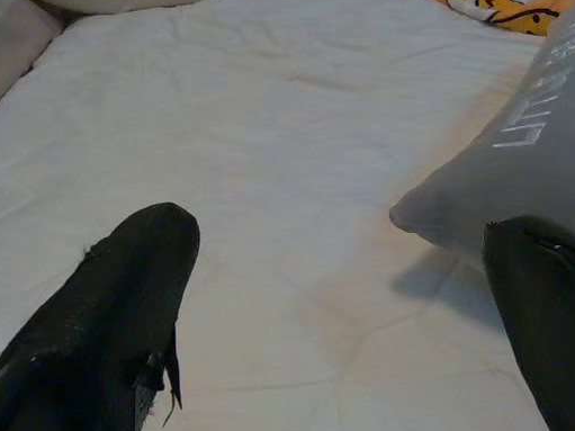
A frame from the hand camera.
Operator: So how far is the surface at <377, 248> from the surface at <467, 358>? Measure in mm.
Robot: around 102 mm
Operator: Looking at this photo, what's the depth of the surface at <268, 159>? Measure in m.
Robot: around 0.448 m
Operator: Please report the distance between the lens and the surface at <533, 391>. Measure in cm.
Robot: around 8.2 cm
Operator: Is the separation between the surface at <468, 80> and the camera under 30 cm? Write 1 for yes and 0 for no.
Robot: 0
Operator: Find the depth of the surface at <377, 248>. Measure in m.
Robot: around 0.335 m
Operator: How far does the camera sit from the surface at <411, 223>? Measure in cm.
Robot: around 25.0 cm
